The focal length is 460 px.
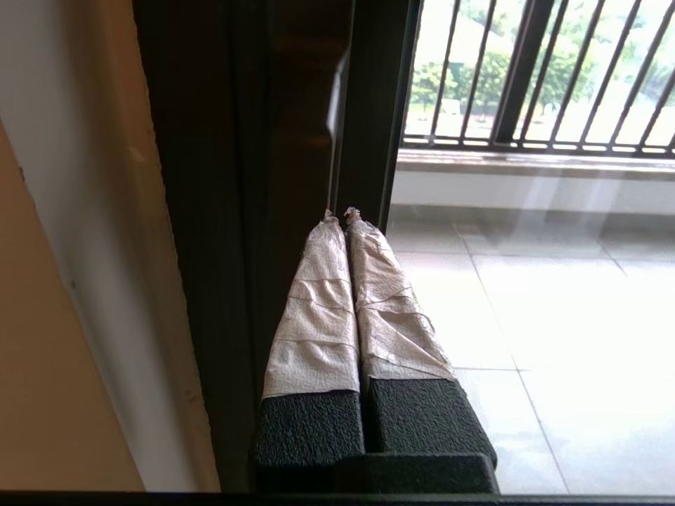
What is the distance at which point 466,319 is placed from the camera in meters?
1.84

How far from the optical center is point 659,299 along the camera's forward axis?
2034mm

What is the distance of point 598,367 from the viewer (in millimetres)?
1686

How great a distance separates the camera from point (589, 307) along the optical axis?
6.417ft

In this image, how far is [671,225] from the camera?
2.51m

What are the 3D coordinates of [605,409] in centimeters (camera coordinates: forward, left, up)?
(152.6, -86.0, -50.6)

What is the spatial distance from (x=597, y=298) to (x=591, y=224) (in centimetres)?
63.3

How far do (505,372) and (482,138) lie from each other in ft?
4.41

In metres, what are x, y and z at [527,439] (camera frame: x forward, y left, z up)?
(1.407, -0.569, -0.563)

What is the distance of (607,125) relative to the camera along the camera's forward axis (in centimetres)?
247.8

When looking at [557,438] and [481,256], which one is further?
[481,256]

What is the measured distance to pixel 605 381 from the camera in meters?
1.63

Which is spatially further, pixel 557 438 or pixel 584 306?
pixel 584 306

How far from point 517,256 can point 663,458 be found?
101.4 centimetres

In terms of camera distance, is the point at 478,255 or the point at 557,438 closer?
the point at 557,438

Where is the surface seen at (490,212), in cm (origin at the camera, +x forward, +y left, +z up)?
(248.7, -80.2, 21.5)

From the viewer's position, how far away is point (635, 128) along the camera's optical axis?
249.3cm

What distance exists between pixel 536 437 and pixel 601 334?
63.3 cm

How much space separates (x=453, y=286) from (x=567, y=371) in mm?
537

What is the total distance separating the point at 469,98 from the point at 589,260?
0.97 meters

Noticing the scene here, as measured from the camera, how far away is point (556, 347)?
5.740 feet
